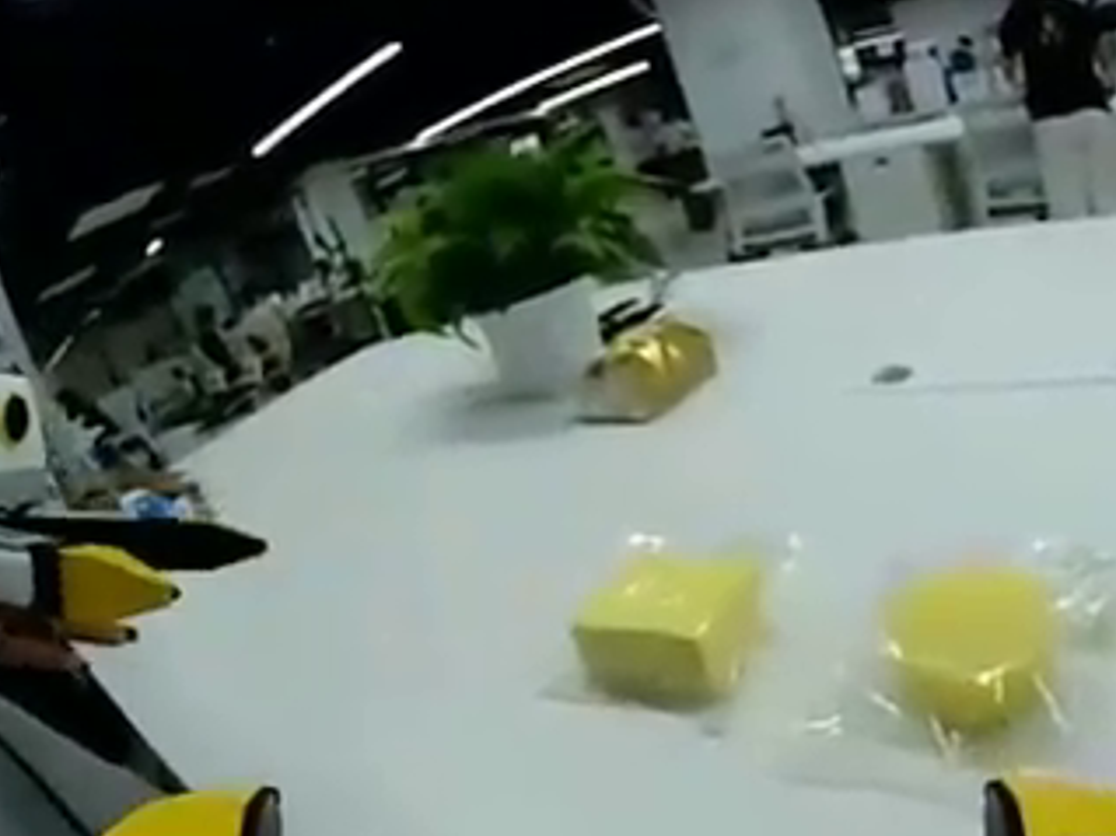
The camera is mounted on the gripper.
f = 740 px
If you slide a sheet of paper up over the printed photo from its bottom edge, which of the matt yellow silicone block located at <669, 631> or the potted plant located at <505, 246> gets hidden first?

the matt yellow silicone block

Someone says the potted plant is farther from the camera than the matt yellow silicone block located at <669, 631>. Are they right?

yes

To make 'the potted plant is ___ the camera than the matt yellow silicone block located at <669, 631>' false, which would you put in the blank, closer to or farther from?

closer to

